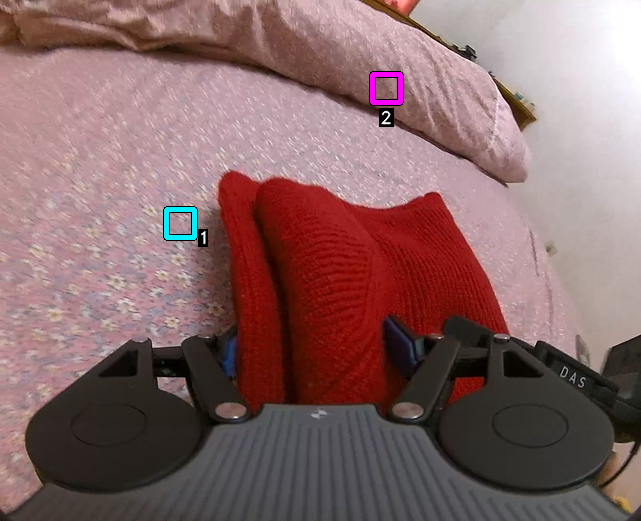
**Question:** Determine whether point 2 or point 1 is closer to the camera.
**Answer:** That's point 1.

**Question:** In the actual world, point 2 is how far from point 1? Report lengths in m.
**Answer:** Roughly 0.492 m.

